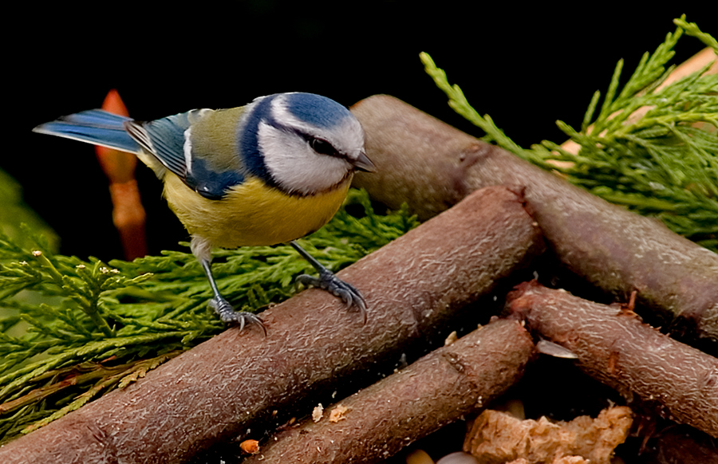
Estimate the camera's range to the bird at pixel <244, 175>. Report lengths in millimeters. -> ~310 millimeters
